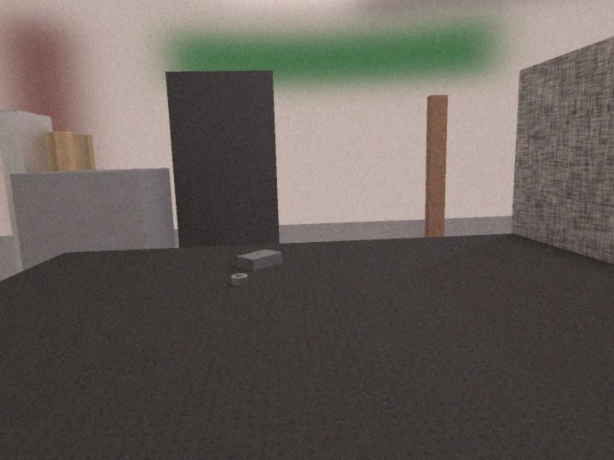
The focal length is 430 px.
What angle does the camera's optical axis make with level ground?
9 degrees
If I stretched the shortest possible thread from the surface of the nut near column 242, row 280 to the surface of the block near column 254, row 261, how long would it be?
6.8 cm
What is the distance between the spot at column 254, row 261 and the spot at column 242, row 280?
9.6 cm
